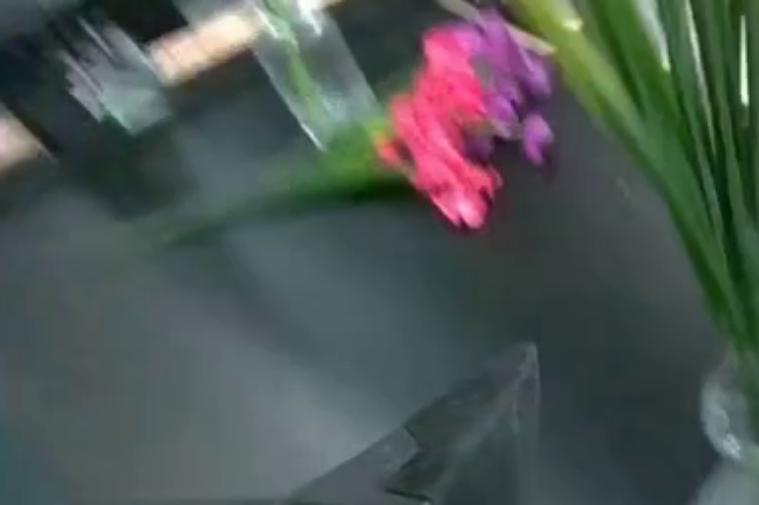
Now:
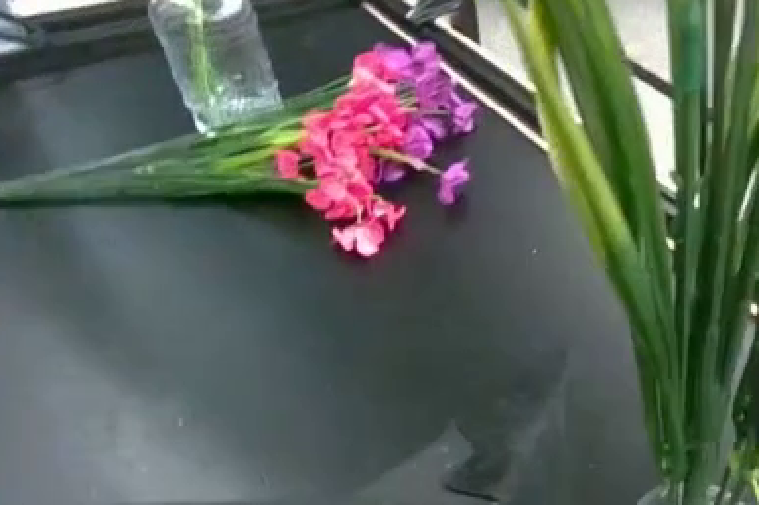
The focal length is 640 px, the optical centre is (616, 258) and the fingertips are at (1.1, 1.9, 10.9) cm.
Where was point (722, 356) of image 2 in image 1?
[751, 203]
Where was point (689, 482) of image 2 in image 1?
[754, 341]
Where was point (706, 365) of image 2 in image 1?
[736, 217]
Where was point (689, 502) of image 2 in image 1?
out of view
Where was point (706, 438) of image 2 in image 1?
[758, 290]
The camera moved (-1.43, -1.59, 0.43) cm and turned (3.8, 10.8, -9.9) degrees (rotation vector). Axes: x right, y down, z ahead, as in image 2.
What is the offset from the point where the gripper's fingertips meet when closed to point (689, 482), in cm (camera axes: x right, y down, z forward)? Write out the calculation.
Match in image 1: (754, 341)
Lens distortion: small
Corrected for the turn = (754, 341) rotated by (-3.8, -10.8, 9.9) degrees = (613, 394)
Disparity in y = 394 - 482 = -88 px
Pixels from centre = 394 - 258 = 136 px
Depth = (focal length * move down - pixels from centre * move ahead) / disparity = (640 * (-1.59) - 136 * 0.43) / (-88) = (-1017.6 - 58.48) / (-88) = -1076.08 / (-88) = 12.2 cm
Right of the camera = (x - centre x) * depth / focal length = (689 - 616) * 12.2 / 640 = 1.4 cm
Down from the camera = (y - centre y) * depth / focal length = (482 - 258) * 12.2 / 640 = 4.3 cm
Offset = (right, down, depth) - fingertips = (1.4, 4.3, 12.2) - (1.1, 1.9, 10.9) = (0.3, 2.4, 1.3) cm
Between the fingers? no
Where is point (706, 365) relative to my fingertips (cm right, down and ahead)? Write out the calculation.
Match in image 1: (736, 217)
Lens distortion: small
Corrected for the turn = (736, 217) rotated by (-3.8, -10.8, 9.9) degrees = (616, 270)
Disparity in y = 270 - 365 = -95 px
Pixels from centre = 270 - 258 = 12 px
Depth = (focal length * move down - pixels from centre * move ahead) / disparity = (640 * (-1.59) - 12 * 0.43) / (-95) = (-1017.6 - 5.16) / (-95) = -1022.76 / (-95) = 10.8 cm
Right of the camera = (x - centre x) * depth / focal length = (706 - 616) * 10.8 / 640 = 1.5 cm
Down from the camera = (y - centre y) * depth / focal length = (365 - 258) * 10.8 / 640 = 1.8 cm
Offset = (right, down, depth) - fingertips = (1.5, 1.8, 10.8) - (1.1, 1.9, 10.9) = (0.4, -0.1, -0.1) cm
Between the fingers? yes
